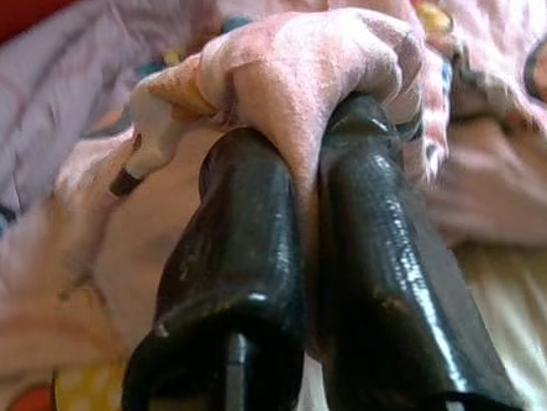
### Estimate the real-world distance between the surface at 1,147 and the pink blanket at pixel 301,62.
16.6 in

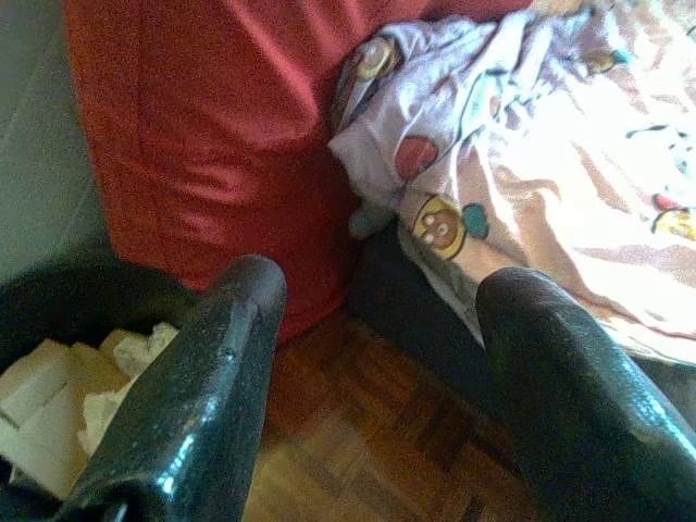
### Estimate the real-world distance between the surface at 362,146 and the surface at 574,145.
12.1 in

